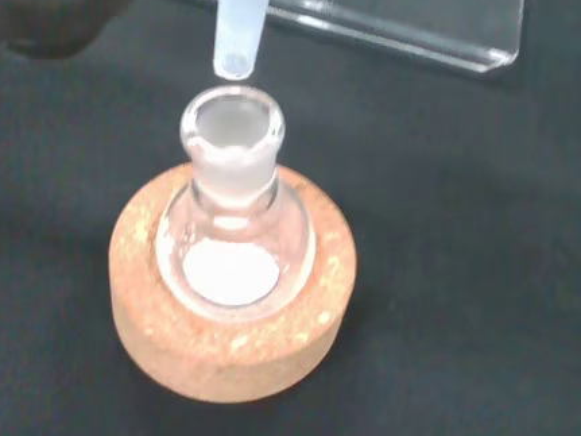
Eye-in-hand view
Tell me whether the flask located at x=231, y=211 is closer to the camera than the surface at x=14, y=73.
Yes
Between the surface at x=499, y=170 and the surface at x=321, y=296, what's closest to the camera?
surface at x=321, y=296
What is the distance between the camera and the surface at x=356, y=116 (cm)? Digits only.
34.9
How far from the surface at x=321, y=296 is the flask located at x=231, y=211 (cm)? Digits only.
4.5
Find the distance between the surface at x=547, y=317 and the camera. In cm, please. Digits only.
30.3
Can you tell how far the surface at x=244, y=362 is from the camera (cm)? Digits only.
24.6
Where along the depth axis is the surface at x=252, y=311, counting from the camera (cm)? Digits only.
25.4
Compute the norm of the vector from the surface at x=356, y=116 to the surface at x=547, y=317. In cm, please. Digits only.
11.5
